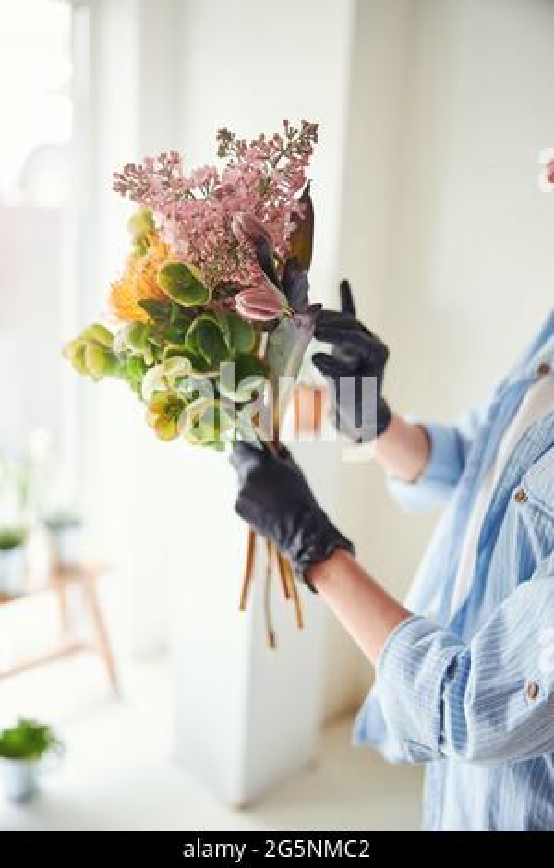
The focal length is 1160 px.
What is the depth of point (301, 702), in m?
1.655
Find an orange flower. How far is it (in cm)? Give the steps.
Pixel: (139, 283)
Edge pixels: (122, 320), (157, 237)
Size in the image = sqrt((157 - 122)^2 + (320 - 237)^2) = 90 px
Real size: about 7.2 cm
Distance = focal length * real size / size in the image = 1160 * 7.2 / 90 = 92.8 cm
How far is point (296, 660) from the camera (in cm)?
161.4
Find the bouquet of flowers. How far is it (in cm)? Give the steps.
Pixel: (213, 298)
Edge pixels: (224, 132), (268, 638)
Size in the image = sqrt((268 - 224)^2 + (638 - 132)^2) = 508 px
Real size: about 40.7 cm
Distance = focal length * real size / size in the image = 1160 * 40.7 / 508 = 92.9 cm
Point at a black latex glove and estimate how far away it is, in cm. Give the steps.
Pixel: (355, 366)
Edge pixels: (342, 281), (366, 442)
Size in the image = sqrt((366 - 342)^2 + (442 - 281)^2) = 163 px
Real size: about 15.6 cm
Distance = focal length * real size / size in the image = 1160 * 15.6 / 163 = 111.0 cm
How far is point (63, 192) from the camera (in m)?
1.578
